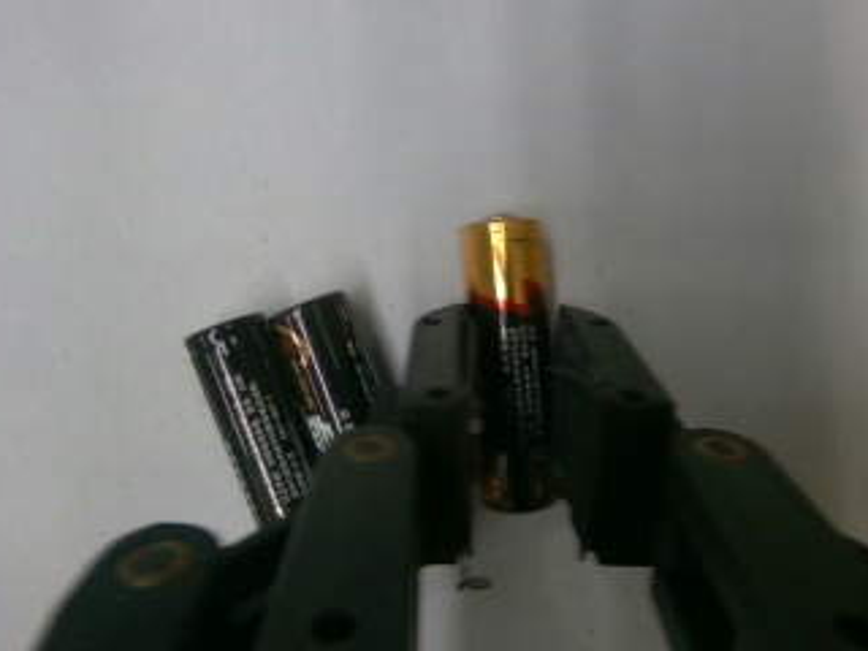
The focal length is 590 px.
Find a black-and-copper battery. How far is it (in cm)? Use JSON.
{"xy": [503, 240], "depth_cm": 8.7}
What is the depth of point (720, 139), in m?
0.110
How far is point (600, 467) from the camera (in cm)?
7.3
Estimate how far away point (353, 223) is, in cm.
10.9
